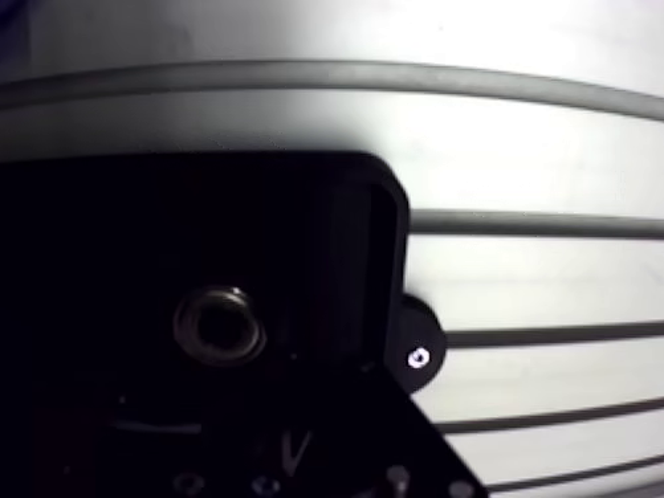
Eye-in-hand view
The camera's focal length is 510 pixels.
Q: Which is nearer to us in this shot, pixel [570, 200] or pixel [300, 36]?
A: Of pixel [570, 200] and pixel [300, 36], the one in front from the camera's view is pixel [300, 36].
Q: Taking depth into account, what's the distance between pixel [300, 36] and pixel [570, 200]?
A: The Euclidean distance from pixel [300, 36] to pixel [570, 200] measures 11.3cm.
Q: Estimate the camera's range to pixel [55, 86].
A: The camera depth at pixel [55, 86] is 15.1cm.
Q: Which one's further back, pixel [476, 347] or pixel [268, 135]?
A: Between pixel [476, 347] and pixel [268, 135], the one lying at greater depth is pixel [476, 347].
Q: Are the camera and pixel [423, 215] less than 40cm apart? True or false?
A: True
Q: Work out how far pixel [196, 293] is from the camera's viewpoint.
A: Pixel [196, 293] is at a depth of 16.9cm.
